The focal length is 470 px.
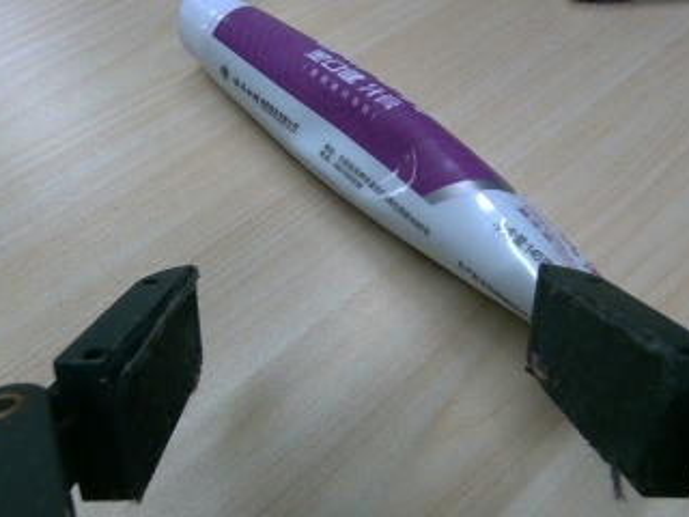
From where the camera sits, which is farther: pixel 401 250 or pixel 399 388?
pixel 401 250

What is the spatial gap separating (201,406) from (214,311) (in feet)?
0.09

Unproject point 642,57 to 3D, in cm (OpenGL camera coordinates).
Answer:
(12.4, 8.4, -19.7)

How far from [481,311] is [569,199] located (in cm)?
5.4

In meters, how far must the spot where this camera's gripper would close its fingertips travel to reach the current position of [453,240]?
0.03

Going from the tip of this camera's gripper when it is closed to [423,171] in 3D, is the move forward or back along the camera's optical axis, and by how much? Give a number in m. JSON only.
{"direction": "forward", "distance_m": 0.019}

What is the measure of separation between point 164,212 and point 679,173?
177mm

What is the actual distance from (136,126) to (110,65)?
0.04m

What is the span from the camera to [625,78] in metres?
0.19

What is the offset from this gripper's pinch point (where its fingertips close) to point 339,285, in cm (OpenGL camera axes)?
(-0.8, -0.1, -2.7)

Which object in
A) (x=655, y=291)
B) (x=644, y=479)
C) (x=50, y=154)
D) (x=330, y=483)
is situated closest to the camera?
(x=644, y=479)

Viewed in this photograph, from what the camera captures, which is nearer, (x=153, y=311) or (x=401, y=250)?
(x=153, y=311)

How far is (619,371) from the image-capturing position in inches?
2.79

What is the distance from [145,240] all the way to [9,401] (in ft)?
0.30

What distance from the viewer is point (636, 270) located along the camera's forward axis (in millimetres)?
145

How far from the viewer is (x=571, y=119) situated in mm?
177

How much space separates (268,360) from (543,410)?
0.243ft

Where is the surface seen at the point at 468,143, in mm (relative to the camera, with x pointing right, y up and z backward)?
(45, 42, -170)

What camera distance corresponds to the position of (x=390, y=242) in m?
0.15

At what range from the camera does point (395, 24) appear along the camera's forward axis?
0.675 feet

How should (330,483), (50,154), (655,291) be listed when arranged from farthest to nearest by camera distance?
1. (50,154)
2. (655,291)
3. (330,483)

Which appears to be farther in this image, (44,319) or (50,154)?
(50,154)

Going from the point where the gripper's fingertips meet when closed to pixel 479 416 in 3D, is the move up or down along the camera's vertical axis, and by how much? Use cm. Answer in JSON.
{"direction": "down", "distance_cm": 3.4}

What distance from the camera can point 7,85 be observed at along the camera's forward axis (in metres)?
0.18

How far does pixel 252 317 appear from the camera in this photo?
0.442 ft

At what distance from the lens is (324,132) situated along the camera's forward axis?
0.15 meters

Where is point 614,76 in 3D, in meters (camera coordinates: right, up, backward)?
(0.109, 0.073, -0.190)
